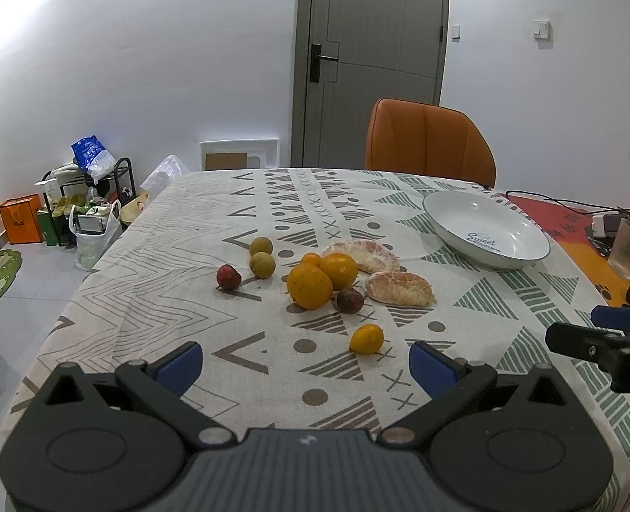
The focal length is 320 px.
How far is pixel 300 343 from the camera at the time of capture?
0.817ft

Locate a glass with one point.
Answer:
(627, 248)

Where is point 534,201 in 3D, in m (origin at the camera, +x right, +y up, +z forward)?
(0.572, 0.148, 0.664)

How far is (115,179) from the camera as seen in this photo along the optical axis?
1.480 metres

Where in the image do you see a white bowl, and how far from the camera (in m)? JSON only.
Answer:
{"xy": [445, 233], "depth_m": 0.371}

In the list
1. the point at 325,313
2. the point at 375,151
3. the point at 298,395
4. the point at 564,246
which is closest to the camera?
the point at 298,395

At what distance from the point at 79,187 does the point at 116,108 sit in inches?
21.46

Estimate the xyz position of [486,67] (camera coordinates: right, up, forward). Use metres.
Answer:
(0.851, 0.940, 1.170)

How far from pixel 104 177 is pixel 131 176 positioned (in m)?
0.192

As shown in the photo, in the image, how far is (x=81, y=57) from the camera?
3.919 feet

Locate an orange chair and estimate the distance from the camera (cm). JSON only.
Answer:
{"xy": [427, 140], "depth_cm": 90.1}

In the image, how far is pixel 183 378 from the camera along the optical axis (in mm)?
110

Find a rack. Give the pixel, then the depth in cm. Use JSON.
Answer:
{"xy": [126, 167], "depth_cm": 159.5}

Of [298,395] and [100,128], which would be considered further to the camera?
[100,128]

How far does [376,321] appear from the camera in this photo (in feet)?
0.910

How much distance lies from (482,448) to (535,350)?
0.896ft

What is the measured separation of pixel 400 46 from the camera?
1.482 meters

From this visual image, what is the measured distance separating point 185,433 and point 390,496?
0.044m

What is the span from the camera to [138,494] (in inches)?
1.38

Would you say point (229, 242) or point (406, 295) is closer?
point (406, 295)

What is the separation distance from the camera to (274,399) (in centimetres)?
20.2

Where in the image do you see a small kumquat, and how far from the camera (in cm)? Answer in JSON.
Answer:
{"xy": [366, 338], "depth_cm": 23.8}
